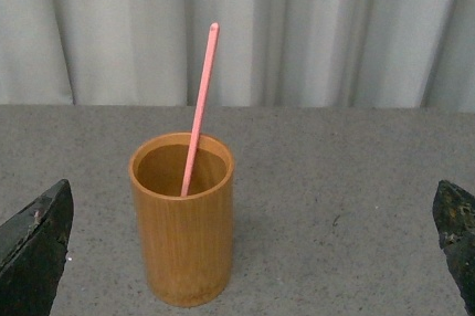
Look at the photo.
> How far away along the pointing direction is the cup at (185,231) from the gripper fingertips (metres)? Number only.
0.157
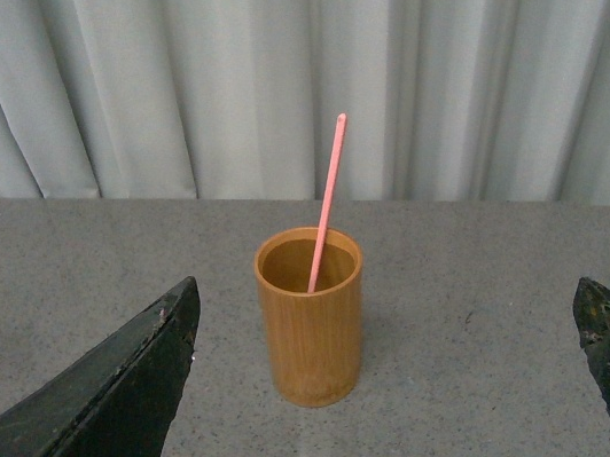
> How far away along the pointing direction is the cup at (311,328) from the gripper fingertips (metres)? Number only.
0.159
